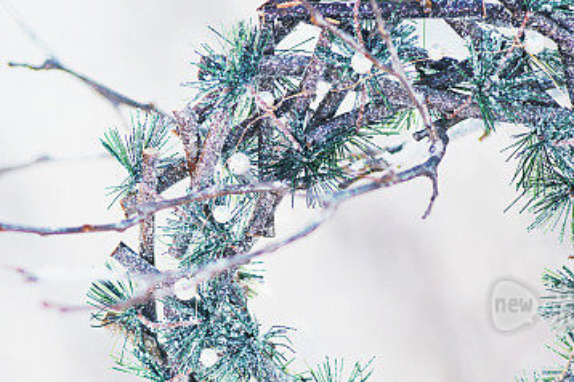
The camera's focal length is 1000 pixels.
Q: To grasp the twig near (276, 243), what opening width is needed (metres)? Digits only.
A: 0.004
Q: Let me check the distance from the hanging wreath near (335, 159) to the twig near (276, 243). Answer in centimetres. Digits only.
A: 9.7
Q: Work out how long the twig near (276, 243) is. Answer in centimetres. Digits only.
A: 16.9
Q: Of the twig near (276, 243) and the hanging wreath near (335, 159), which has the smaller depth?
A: twig
